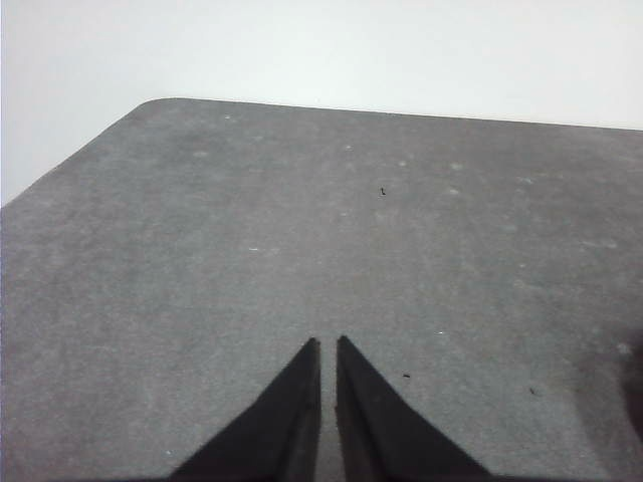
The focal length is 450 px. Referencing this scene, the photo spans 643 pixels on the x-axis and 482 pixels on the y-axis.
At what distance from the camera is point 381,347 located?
0.29 meters

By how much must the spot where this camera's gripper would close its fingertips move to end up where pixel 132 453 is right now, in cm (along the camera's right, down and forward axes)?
(-9.5, 7.2, 9.7)

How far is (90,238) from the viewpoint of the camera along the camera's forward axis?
1.209ft

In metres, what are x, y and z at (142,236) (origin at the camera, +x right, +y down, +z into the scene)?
(-0.154, -0.004, 0.376)

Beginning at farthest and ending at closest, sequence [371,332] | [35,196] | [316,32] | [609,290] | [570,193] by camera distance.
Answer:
[316,32], [570,193], [35,196], [609,290], [371,332]

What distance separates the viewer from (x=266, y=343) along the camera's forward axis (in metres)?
0.28

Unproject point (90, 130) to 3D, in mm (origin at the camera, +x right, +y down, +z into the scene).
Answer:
(-374, -176, 721)

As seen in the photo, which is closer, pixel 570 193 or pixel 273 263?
pixel 273 263

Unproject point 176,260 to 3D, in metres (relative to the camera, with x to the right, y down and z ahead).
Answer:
(-0.117, 0.015, 0.351)

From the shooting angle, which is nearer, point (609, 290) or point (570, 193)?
point (609, 290)

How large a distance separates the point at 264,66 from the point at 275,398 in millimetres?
647

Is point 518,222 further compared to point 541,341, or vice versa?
point 518,222

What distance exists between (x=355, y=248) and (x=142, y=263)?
16.8 cm

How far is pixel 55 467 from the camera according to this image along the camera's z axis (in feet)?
0.69

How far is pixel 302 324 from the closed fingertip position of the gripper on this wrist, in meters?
0.18

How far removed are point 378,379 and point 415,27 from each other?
0.63 meters

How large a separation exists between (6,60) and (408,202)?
24.72 inches

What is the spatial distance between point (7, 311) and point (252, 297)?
0.15 meters

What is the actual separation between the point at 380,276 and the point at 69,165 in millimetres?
351

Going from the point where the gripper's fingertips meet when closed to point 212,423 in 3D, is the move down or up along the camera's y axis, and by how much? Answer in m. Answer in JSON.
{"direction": "down", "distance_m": 0.064}

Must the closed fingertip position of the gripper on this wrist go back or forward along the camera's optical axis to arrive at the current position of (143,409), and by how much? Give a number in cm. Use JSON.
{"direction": "forward", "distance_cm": 11.8}

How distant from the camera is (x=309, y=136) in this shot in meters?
0.60

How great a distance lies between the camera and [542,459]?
231 mm

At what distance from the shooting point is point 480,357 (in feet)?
0.94

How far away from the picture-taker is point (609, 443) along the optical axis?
241mm

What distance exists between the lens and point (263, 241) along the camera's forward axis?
0.38m

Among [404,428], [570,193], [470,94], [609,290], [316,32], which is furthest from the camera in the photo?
[470,94]
